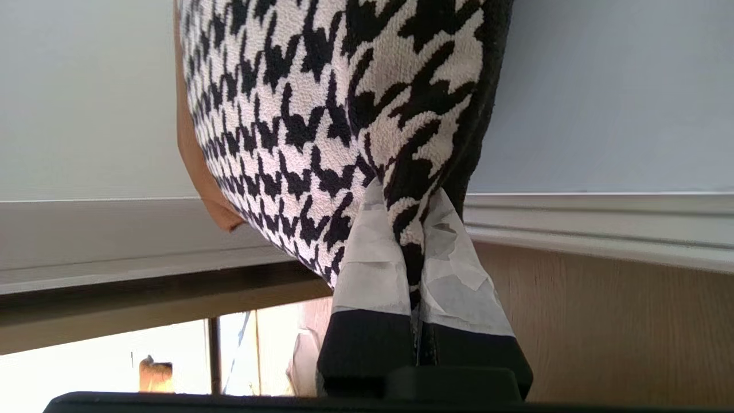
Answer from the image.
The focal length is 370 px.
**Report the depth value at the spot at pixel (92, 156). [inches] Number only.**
20.1

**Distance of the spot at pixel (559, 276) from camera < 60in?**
yes

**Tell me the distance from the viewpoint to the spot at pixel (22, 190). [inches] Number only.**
18.7

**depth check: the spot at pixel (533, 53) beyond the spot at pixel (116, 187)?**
yes

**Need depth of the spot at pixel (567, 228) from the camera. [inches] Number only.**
23.7

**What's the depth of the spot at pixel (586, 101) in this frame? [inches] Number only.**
22.2

